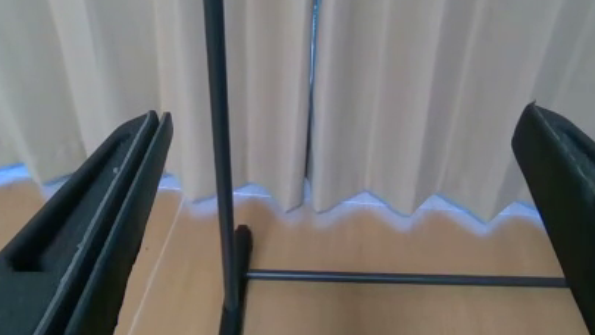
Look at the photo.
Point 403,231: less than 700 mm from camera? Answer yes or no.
No.
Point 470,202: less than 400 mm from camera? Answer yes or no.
No.
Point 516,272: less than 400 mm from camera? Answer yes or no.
No.
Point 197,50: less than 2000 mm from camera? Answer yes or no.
Yes.
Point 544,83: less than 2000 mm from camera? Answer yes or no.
Yes.
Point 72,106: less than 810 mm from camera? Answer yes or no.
No.
